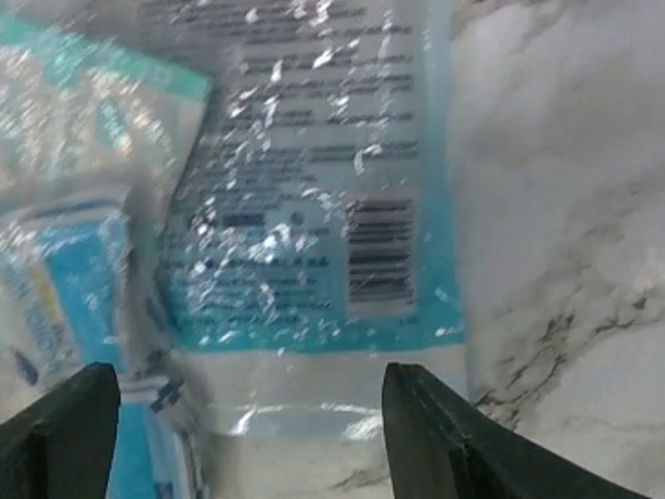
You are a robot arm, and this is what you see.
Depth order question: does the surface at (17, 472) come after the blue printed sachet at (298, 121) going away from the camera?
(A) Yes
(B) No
B
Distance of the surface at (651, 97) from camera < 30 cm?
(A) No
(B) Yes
B
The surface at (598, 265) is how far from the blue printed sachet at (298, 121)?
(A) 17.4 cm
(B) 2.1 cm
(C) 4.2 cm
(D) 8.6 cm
D
